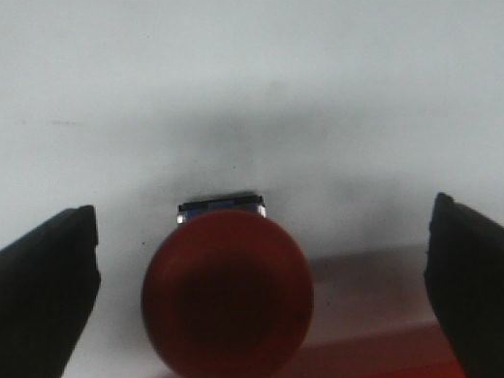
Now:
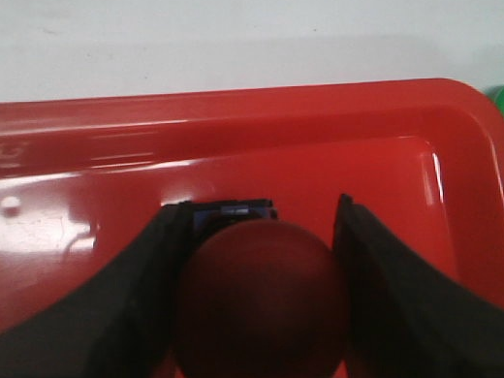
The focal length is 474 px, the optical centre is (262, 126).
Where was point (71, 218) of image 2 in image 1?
out of view
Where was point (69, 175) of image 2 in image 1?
out of view
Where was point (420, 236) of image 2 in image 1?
out of view
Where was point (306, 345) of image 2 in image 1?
moved
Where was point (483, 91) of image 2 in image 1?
out of view
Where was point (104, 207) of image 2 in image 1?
out of view
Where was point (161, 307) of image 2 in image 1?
on the gripper
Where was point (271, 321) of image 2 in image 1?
moved
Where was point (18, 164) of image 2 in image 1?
out of view
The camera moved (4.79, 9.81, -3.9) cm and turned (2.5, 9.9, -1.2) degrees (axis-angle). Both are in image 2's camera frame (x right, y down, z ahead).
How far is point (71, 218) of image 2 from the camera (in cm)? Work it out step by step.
In image 1: out of view, so can't triangulate
Depth ≈ 20.3 cm
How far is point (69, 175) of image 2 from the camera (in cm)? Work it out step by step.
In image 1: out of view, so can't triangulate
Depth ≈ 20.5 cm
